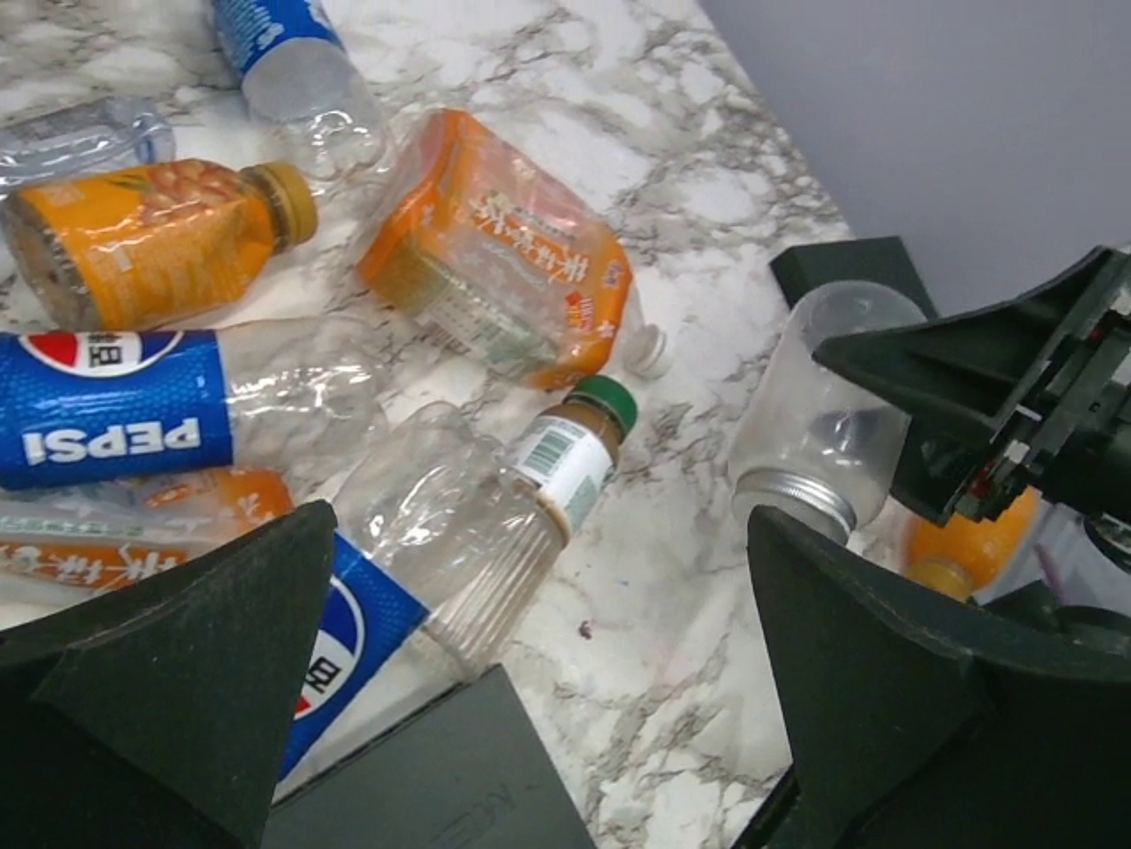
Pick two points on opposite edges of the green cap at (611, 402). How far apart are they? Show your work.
True size: about 3.8 cm
Edges: (578, 382), (637, 418)
Apparent size = sqrt((637 - 578)^2 + (418 - 382)^2) = 69 px
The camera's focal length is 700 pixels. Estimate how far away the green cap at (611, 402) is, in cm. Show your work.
Distance from the camera = focal length * true size / apparent size = 700 * 3.8 / 69 = 38.6 cm
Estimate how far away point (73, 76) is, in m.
0.337
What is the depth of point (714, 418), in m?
0.468
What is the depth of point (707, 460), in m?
0.451
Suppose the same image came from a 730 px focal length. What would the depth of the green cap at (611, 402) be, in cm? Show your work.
Distance from the camera = focal length * true size / apparent size = 730 * 3.8 / 69 = 40.2 cm
